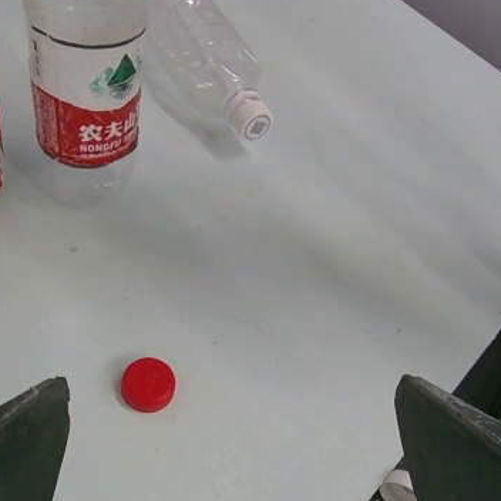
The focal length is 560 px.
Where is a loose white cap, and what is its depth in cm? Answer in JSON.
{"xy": [399, 491], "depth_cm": 33.3}
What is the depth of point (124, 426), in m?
0.319
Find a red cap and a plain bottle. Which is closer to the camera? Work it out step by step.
Red cap: at (147, 385), depth ≈ 32.5 cm
Plain bottle: at (199, 46), depth ≈ 47.6 cm
Compare the depths: 32.5 < 47.6
Closer: red cap
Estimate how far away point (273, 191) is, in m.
0.440
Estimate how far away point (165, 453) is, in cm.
31.7
